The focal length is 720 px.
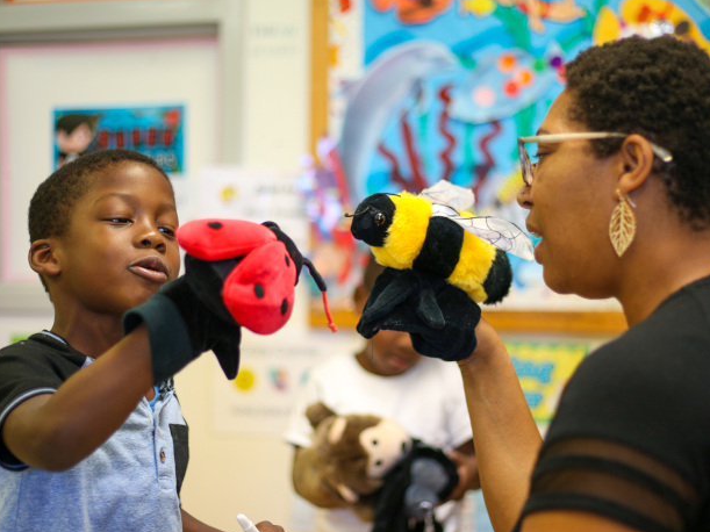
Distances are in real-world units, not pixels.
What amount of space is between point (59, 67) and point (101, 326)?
1869 mm

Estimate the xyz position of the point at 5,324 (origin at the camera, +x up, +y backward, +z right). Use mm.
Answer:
(-210, -2596, -1255)

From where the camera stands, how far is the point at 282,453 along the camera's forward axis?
2.41 m

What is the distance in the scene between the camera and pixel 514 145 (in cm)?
232

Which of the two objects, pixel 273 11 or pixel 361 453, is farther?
pixel 273 11

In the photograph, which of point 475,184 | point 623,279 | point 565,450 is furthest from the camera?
point 475,184

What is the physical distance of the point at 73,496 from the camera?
0.96 metres

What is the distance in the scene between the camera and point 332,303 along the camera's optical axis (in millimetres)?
2380

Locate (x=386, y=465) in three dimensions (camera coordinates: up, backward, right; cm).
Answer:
(-46, -166, 7)

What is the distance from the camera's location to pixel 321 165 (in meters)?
2.39

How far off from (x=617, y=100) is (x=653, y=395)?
33 cm

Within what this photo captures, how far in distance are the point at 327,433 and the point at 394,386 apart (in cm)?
27

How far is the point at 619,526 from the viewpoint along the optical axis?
1.95ft

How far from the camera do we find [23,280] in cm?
267

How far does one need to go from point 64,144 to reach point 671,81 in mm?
2342

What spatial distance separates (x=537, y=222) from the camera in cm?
89

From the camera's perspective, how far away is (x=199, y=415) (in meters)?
2.47

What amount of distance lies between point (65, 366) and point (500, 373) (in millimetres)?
644

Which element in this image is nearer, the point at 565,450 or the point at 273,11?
the point at 565,450

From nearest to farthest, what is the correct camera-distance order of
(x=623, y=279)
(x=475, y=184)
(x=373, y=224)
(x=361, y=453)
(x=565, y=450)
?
(x=565, y=450)
(x=623, y=279)
(x=373, y=224)
(x=361, y=453)
(x=475, y=184)

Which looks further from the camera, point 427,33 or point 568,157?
point 427,33

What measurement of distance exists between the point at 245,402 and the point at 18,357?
1.53 metres

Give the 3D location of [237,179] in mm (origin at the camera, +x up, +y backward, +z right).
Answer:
(292, -2444, -396)
